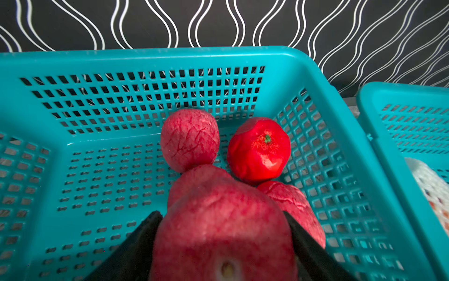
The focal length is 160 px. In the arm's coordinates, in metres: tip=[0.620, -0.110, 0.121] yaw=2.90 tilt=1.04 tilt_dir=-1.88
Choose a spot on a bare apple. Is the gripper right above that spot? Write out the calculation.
Bare apple: at (223, 233)
Where the gripper would land: (221, 221)
Offset right in the picture ≈ -0.002 m
Offset up in the picture ≈ -0.007 m
Picture right, in the arm's axes = (cos(yaw), sin(yaw)) = (cos(2.90), sin(2.90)) = (-0.971, 0.239)
Picture up, in the arm's axes = (-sin(yaw), cos(yaw)) = (-0.239, -0.971)
Move = offset right * picture right + offset up * picture up = -0.002 * (-0.971, 0.239) + (-0.007) * (-0.239, -0.971) = (0.004, 0.006) m
New position = tip + move = (0.620, -0.110) + (0.004, 0.006) = (0.624, -0.104) m
Length of the move = sqrt(0.004^2 + 0.006^2) = 0.007 m
Lined up (within 0.02 m)? 0.007 < 0.02, so yes
